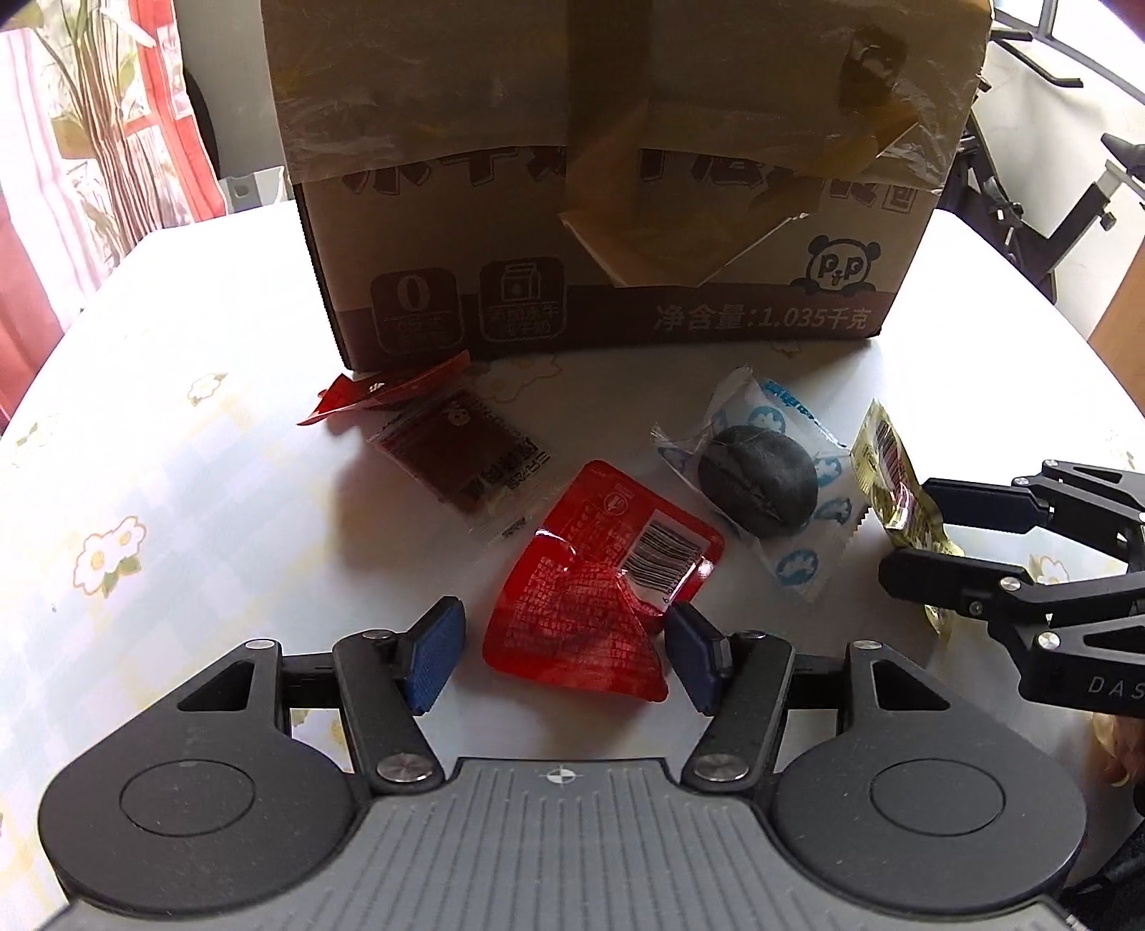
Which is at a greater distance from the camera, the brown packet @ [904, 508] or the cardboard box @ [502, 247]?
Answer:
cardboard box
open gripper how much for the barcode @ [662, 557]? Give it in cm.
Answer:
2.0
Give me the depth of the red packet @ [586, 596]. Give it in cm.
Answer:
15.8
